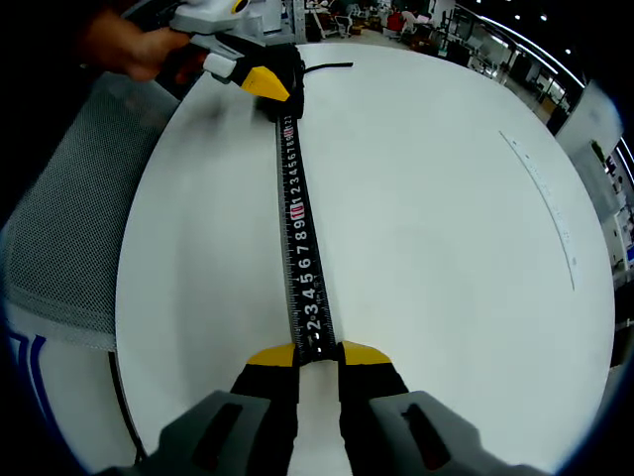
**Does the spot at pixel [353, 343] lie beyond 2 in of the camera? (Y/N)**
Y

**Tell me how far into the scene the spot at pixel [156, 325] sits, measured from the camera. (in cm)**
~12.6 cm

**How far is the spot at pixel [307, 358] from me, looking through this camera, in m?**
~0.104 m

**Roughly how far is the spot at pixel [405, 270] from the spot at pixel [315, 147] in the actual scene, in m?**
~0.141 m

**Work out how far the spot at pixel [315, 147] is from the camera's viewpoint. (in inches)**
~7.5 in

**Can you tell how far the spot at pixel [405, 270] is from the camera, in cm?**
~14.4 cm

